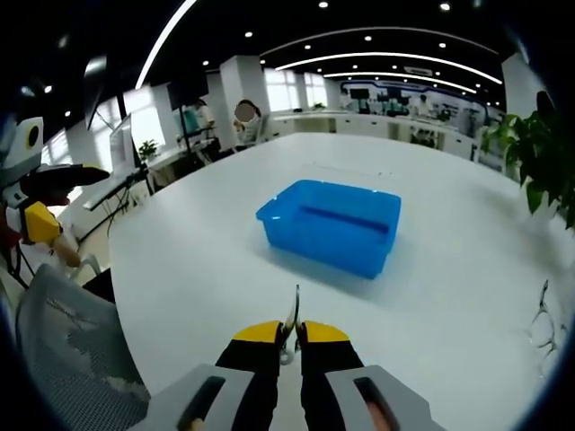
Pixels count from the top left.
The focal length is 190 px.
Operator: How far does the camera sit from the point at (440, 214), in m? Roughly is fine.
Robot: 0.26 m, roughly.
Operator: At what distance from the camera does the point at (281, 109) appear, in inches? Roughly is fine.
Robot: Estimated at 188 in.
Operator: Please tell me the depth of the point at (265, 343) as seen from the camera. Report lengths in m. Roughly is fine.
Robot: Maybe 0.07 m.
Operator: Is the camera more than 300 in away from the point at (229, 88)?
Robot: No
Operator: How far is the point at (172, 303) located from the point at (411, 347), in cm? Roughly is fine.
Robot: Estimated: 27 cm.
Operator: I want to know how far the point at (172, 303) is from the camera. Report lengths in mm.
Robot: Somewhere near 193 mm.
